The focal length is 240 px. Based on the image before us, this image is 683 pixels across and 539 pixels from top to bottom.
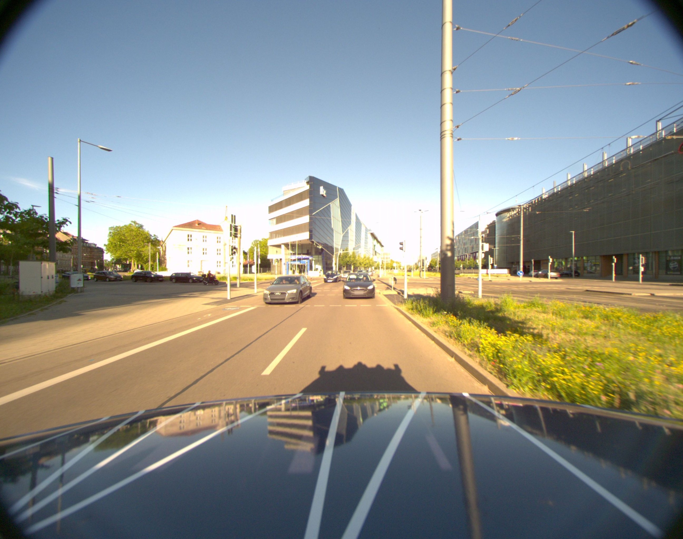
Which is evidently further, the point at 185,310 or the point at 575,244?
the point at 575,244

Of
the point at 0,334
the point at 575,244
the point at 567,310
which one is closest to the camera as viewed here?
the point at 0,334

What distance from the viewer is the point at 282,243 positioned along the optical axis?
63202 millimetres

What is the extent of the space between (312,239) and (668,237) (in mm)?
58096

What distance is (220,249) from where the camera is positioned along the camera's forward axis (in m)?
71.1

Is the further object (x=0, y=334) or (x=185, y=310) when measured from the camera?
(x=185, y=310)

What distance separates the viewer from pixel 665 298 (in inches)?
533

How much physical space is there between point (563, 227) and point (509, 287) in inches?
2222

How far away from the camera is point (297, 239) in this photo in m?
56.7

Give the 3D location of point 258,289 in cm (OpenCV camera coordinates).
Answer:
(-763, 160, 2173)

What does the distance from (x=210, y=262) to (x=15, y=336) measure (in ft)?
224

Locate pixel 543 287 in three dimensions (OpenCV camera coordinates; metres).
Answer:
(17.95, 1.40, 21.43)

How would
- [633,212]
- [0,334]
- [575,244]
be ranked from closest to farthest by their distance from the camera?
[0,334], [633,212], [575,244]

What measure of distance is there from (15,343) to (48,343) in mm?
660

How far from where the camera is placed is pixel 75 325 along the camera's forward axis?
7.40 meters

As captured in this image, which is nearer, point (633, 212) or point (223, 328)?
point (223, 328)

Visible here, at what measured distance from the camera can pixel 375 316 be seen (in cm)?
876

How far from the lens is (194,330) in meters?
7.14

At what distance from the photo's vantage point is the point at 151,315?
9.18m

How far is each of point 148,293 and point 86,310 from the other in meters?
7.77

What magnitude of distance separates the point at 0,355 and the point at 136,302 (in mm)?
8010

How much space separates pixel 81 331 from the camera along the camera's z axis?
681 cm

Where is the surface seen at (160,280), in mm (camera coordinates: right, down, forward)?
(-27115, 1281, 35700)
